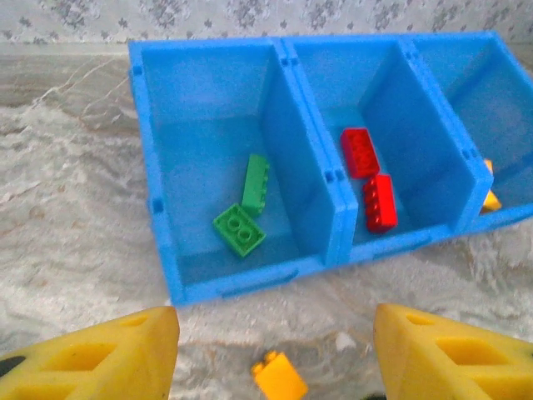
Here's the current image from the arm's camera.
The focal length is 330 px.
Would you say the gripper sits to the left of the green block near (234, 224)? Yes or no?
No
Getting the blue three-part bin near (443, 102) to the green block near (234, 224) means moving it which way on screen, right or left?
Left
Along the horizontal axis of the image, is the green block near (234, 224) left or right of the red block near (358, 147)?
Left
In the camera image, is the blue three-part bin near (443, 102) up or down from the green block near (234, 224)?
Up
